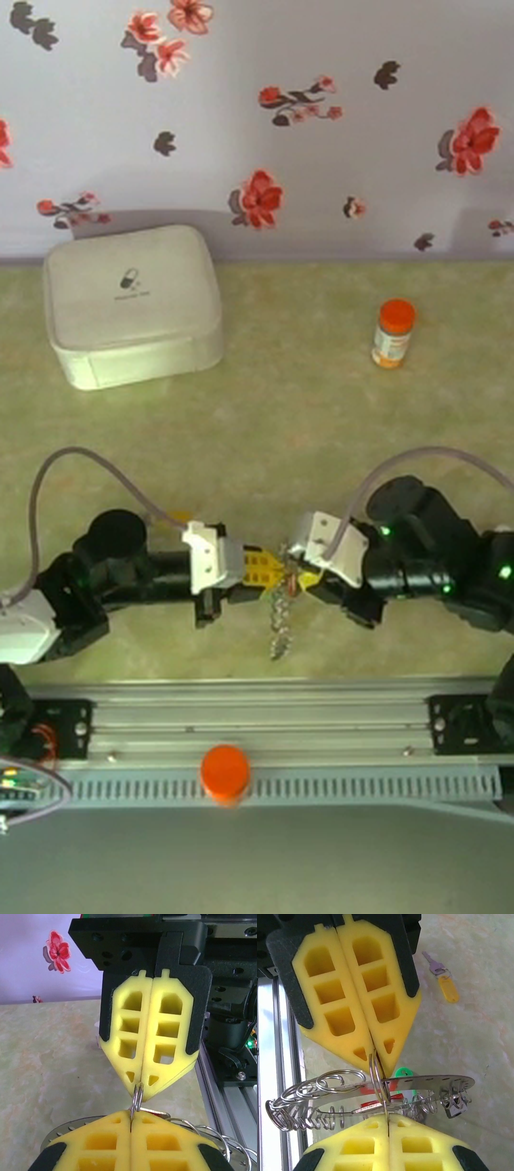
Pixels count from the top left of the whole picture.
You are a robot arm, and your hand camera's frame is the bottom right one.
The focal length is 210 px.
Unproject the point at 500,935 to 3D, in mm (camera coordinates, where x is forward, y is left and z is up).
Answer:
(368, -204, 190)

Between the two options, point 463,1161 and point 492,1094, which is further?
point 492,1094

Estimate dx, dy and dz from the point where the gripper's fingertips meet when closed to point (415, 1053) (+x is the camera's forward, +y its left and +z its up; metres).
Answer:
(0.179, -0.037, 0.023)

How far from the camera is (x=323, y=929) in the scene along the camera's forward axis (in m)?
0.079

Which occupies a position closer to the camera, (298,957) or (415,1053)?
(298,957)

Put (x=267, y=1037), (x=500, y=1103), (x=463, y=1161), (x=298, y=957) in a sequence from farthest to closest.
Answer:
(x=267, y=1037), (x=500, y=1103), (x=298, y=957), (x=463, y=1161)

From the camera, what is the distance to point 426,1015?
11.62 inches

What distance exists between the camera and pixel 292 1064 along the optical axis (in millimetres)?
260

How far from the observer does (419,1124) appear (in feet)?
0.259

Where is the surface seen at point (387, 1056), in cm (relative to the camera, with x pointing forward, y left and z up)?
(8.8, -0.1, -0.6)

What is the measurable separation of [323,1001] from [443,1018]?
235mm

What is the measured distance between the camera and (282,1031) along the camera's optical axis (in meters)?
0.278

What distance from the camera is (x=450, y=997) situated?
1.010ft

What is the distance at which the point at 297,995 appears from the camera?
0.080m

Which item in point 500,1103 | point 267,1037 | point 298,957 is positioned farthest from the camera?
point 267,1037

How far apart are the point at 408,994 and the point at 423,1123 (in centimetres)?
19.2

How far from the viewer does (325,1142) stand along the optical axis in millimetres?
67

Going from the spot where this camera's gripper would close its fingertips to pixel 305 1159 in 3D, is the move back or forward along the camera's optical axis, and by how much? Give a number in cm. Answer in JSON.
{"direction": "back", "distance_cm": 3.4}

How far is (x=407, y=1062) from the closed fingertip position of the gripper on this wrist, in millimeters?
175

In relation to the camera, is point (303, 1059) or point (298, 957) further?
point (303, 1059)

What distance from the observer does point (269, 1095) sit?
244mm

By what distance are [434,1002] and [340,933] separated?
24.3 centimetres

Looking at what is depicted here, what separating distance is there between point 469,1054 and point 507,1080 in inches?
2.18

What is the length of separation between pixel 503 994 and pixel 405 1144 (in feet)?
1.045

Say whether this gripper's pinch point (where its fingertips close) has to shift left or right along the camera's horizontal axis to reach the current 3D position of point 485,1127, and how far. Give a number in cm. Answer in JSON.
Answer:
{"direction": "right", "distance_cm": 11.4}

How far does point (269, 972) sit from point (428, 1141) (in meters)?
0.131

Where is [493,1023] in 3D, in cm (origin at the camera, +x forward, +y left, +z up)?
(29.4, -15.3, 2.7)
